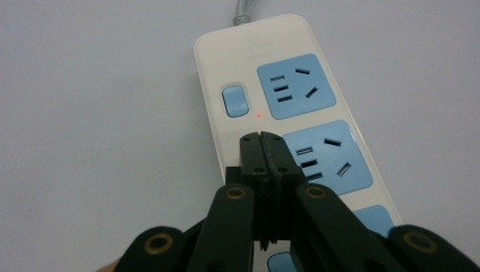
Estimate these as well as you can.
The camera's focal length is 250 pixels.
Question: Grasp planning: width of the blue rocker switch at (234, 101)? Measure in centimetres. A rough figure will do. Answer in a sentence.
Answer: Measured across, the blue rocker switch at (234, 101) comes to 1 centimetre.

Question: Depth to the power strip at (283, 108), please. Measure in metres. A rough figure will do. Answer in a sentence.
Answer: The range from the camera to the power strip at (283, 108) is 0.12 metres.

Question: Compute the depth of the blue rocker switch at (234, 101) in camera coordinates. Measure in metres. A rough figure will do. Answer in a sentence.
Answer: The camera sees the blue rocker switch at (234, 101) at a depth of 0.13 metres.

